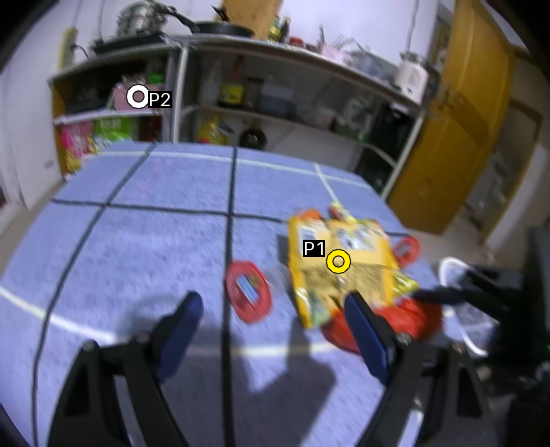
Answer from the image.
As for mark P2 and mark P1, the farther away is mark P2.
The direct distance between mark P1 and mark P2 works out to 85.9 cm.
